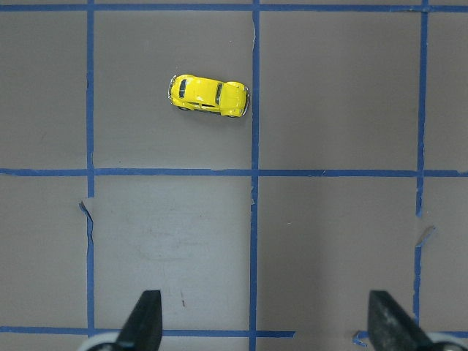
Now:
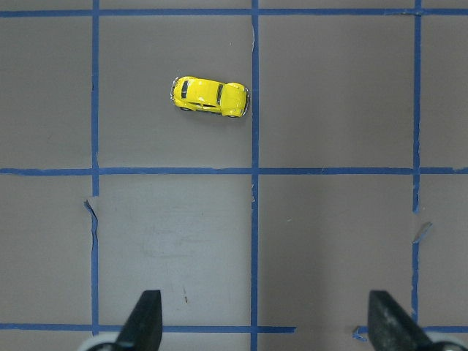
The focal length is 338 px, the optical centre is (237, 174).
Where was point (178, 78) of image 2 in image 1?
[175, 76]
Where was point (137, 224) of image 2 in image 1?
[134, 227]
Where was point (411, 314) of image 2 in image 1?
[412, 317]
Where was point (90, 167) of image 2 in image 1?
[85, 167]
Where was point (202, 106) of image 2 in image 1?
[200, 106]
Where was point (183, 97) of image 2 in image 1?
[181, 96]
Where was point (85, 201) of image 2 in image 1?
[80, 202]
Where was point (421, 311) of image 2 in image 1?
[422, 317]
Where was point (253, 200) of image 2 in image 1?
[252, 203]
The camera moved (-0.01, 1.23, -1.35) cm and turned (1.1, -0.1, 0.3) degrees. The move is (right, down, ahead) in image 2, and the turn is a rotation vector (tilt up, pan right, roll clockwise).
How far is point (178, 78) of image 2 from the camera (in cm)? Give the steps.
Match in image 1: (175, 76)
Lens distortion: small
Corrected for the turn = (175, 76) rotated by (-1.1, 0.1, -0.3) degrees = (175, 83)
Shift in y = 83 − 78 = 5 px, too small to triangulate
Depth ≈ 50.7 cm
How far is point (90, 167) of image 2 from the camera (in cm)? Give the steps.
Match in image 1: (85, 167)
Lens distortion: small
Corrected for the turn = (85, 167) rotated by (-1.1, 0.1, -0.3) degrees = (86, 174)
Shift in y = 174 − 167 = 7 px, too small to triangulate
Depth ≈ 50.9 cm
